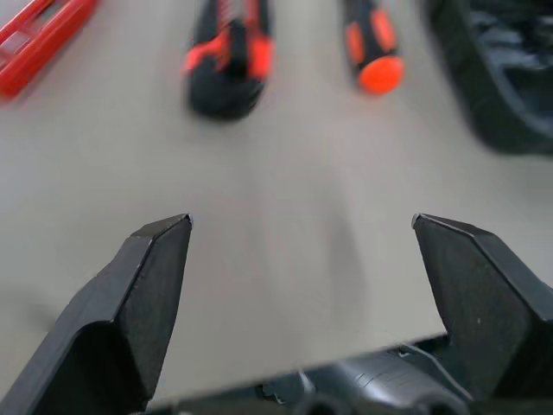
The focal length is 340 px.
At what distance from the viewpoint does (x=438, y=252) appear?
0.09m

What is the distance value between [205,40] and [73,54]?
5.8 cm

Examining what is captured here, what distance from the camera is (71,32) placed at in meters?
0.15

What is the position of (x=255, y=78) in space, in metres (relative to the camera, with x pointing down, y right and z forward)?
(-0.059, -0.009, 0.154)

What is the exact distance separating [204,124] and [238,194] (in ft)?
0.12

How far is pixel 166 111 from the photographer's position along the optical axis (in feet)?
0.50

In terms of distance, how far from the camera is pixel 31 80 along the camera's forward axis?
0.465 ft

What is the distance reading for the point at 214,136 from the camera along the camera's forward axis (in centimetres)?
15.4

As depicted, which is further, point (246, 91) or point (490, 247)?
point (246, 91)

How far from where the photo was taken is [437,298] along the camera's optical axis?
0.09m

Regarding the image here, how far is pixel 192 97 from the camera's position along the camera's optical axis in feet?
0.50

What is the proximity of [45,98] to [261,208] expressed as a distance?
101 millimetres

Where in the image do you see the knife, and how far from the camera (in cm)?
(226, 70), 14.9 cm

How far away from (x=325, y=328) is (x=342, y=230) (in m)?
0.04

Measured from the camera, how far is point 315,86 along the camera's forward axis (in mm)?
177

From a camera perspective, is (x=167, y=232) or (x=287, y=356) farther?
(x=287, y=356)

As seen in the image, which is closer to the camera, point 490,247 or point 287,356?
point 490,247

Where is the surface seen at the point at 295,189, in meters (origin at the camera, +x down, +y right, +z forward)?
(-0.008, 0.009, 0.155)
